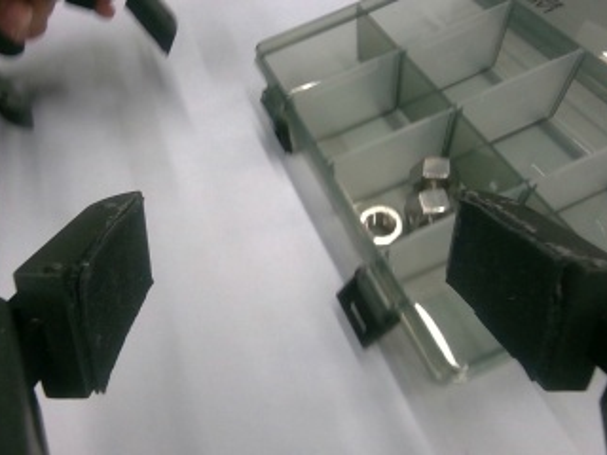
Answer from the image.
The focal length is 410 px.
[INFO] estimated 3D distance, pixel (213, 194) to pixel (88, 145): 10.9cm
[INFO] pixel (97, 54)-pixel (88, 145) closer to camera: Pixel (88, 145)
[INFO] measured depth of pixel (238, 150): 24.9cm
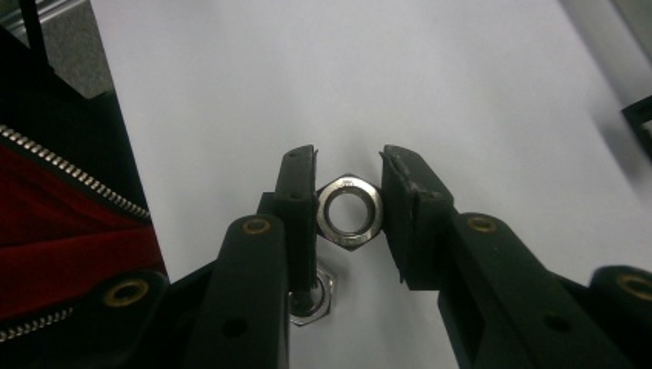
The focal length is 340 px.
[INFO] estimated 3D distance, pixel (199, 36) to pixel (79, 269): 11.1cm
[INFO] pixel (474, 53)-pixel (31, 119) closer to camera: Pixel (474, 53)
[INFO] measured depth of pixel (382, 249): 12.2cm
